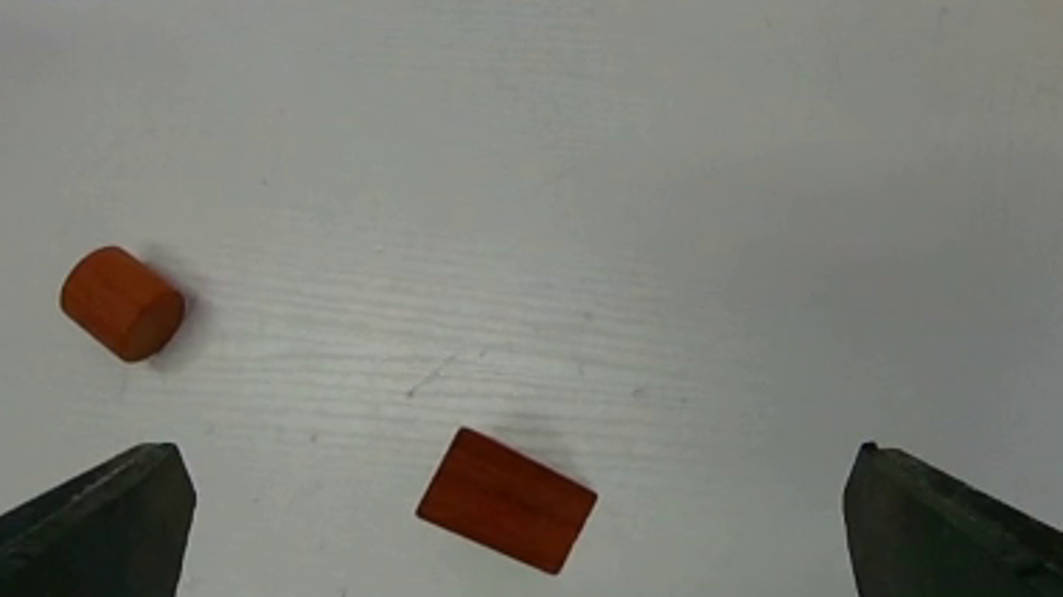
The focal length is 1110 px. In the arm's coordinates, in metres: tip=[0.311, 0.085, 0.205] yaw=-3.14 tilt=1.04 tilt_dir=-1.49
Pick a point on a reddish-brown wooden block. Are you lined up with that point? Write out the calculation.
Reddish-brown wooden block: at (492, 494)
Where the gripper would land if lowered vertically: (604, 498)
Gap right in the image ≈ -0.031 m
Gap up in the image ≈ 0.000 m
Image right, in the arm's axes = (cos(yaw), sin(yaw)) = (cos(-3.14), sin(-3.14)) = (-1.000, -0.002)
Image up, in the arm's axes = (-sin(yaw), cos(yaw)) = (0.002, -1.000)
Move = gap right · image right + gap up · image up = -0.031 · (-1.000, -0.002) + 0.000 · (0.002, -1.000) = (0.031, 0.000) m
Target = tip + move = (0.311, 0.085) + (0.031, 0.000) = (0.342, 0.085) m
Distance to move = √(0.031² + 0.000²) = 0.031 m
Lined up (within 0.02 m)? 0.031 ≥ 0.02, so no
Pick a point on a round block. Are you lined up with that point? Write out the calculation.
Round block: at (130, 306)
Where the gripper would land if lowered vertically: (604, 498)
Gap right in the image ≈ -0.149 m
Gap up in the image ≈ 0.060 m
Image right, in the arm's axes = (cos(yaw), sin(yaw)) = (cos(-3.14), sin(-3.14)) = (-1.000, -0.002)
Image up, in the arm's axes = (-sin(yaw), cos(yaw)) = (0.002, -1.000)
Move = gap right · image right + gap up · image up = -0.149 · (-1.000, -0.002) + 0.060 · (0.002, -1.000) = (0.149, -0.060) m
Target = tip + move = (0.311, 0.085) + (0.149, -0.060) = (0.460, 0.025) m
Distance to move = √(0.149² + (-0.060)²) = 0.161 m
Lined up (within 0.02 m)? 0.161 ≥ 0.02, so no
